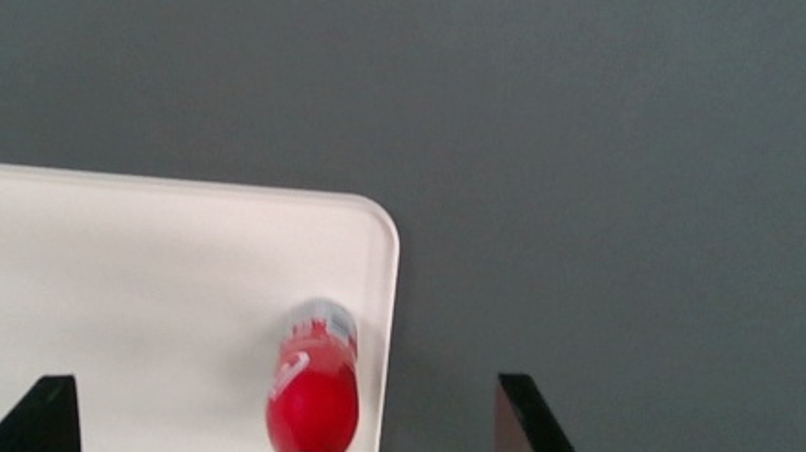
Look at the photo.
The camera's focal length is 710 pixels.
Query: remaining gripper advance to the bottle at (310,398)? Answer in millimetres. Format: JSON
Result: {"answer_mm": 215}
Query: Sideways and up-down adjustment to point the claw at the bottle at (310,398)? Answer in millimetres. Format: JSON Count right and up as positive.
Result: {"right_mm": 2, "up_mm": -112}
